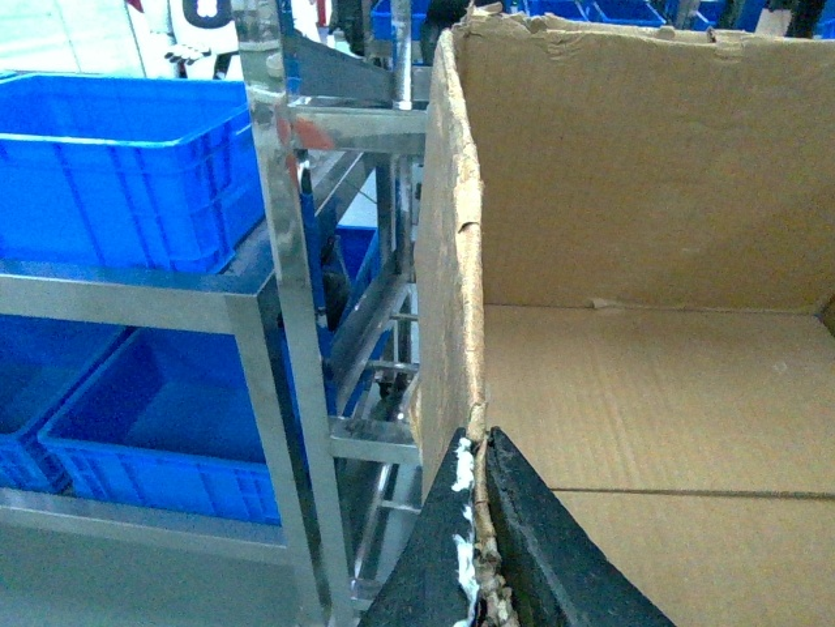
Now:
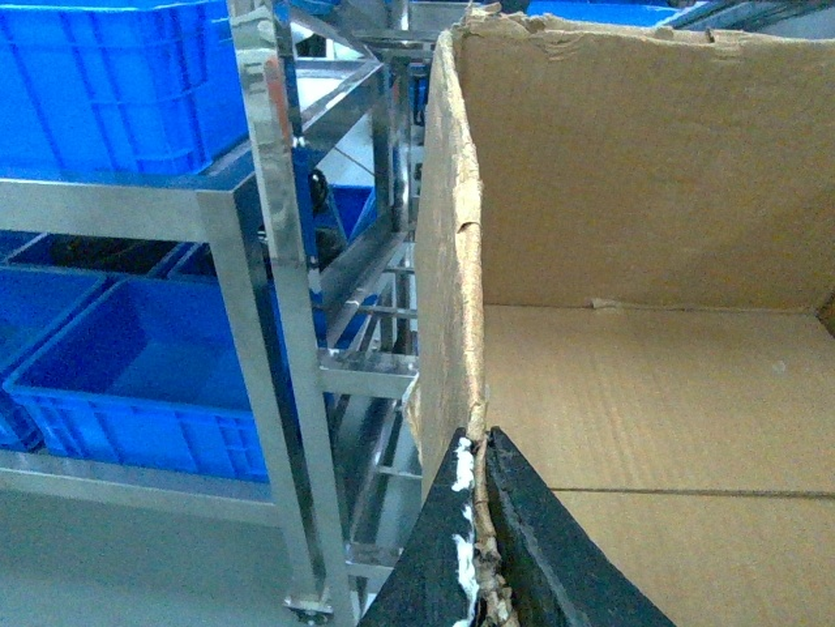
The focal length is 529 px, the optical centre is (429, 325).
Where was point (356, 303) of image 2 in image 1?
[362, 363]
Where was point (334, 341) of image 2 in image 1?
[342, 407]
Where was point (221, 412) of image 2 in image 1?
[239, 465]
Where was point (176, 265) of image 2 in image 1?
hidden
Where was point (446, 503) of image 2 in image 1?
on the gripper
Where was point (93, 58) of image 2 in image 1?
[135, 179]
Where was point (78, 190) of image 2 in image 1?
[120, 289]
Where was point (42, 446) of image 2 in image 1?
[69, 487]
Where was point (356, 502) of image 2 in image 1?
[361, 540]
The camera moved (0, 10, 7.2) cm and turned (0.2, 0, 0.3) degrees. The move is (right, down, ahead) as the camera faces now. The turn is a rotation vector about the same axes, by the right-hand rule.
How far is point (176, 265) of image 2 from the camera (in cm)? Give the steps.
Same point in image 1: hidden, so can't triangulate
Estimated depth ≈ 112.1 cm
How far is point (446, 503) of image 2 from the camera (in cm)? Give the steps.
Same point in image 1: it moves with the camera, so can't triangulate
Estimated depth ≈ 7.7 cm
